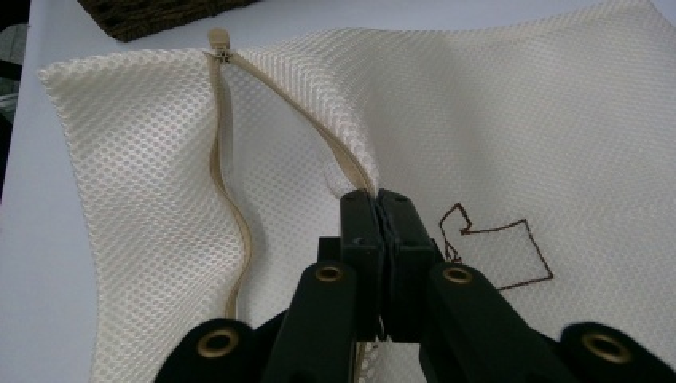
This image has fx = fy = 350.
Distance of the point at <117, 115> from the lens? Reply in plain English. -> The point at <117, 115> has a depth from the camera of 13.6 cm.
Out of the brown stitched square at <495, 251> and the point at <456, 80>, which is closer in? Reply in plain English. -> Comparing the brown stitched square at <495, 251> and the point at <456, 80>, the smaller distance from the camera belongs to the brown stitched square at <495, 251>.
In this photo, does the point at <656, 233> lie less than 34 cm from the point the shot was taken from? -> Yes.
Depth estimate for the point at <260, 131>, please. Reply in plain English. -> The camera depth at the point at <260, 131> is 16.2 cm.
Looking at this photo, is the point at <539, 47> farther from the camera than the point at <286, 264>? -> Yes.
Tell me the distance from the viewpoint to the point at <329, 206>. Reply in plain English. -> From where the picture was taken, the point at <329, 206> is about 16.6 cm away.
